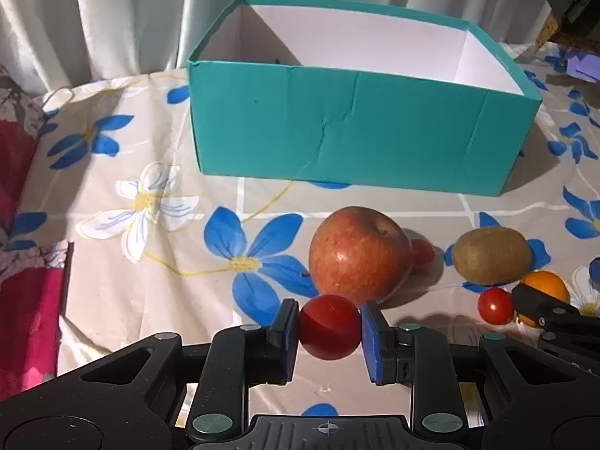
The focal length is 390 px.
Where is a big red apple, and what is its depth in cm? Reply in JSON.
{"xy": [358, 251], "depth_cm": 22.2}
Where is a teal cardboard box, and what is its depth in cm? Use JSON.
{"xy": [304, 87], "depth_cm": 27.4}
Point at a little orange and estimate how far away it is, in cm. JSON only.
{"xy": [547, 282], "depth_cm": 23.7}
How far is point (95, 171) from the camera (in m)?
0.328
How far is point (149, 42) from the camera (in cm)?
43.7
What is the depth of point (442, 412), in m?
0.063
